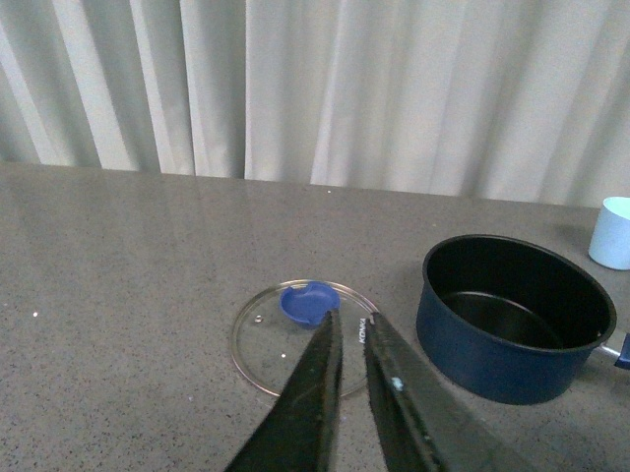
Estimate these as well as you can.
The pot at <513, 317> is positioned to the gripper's right.
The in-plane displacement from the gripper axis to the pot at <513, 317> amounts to 224 millimeters to the right and 234 millimeters down.
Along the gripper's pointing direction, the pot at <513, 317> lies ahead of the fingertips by 272 millimeters.
